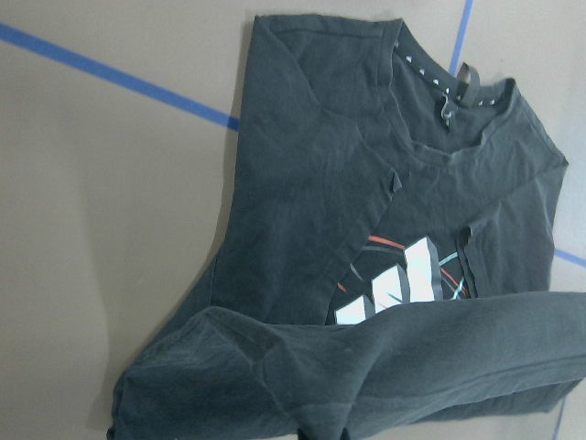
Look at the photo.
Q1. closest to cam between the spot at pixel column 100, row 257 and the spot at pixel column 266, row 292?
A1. It's the spot at pixel column 100, row 257.

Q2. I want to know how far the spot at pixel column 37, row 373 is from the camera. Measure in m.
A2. Around 0.294 metres.

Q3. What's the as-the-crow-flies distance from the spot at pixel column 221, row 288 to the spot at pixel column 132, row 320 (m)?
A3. About 0.071 metres, straight-line.

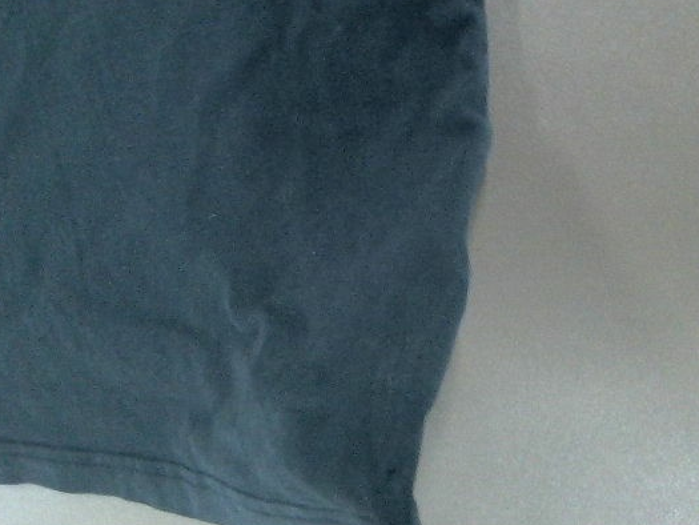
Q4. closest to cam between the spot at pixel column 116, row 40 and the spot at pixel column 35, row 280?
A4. It's the spot at pixel column 116, row 40.

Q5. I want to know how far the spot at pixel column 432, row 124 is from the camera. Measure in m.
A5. Around 0.185 metres.

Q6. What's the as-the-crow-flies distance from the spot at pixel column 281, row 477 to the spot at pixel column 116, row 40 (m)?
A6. About 0.163 metres, straight-line.

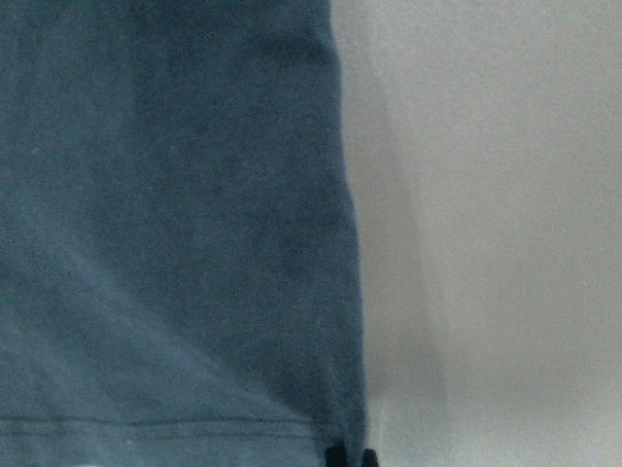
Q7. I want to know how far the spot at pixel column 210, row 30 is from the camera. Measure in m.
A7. Around 0.129 metres.

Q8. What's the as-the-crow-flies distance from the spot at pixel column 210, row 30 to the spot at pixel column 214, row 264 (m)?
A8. About 0.069 metres, straight-line.

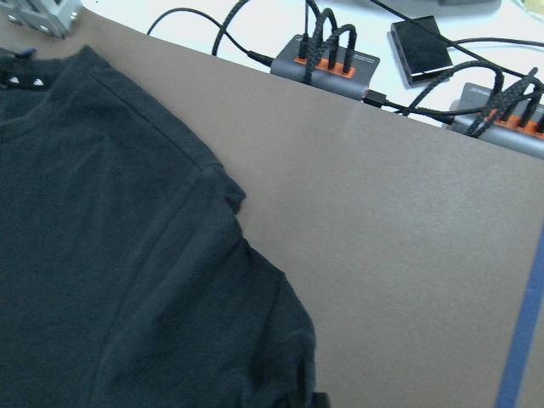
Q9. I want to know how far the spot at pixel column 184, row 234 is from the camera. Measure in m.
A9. Around 0.253 metres.

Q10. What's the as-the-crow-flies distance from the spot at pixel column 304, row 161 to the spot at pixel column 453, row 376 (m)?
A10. About 0.156 metres, straight-line.

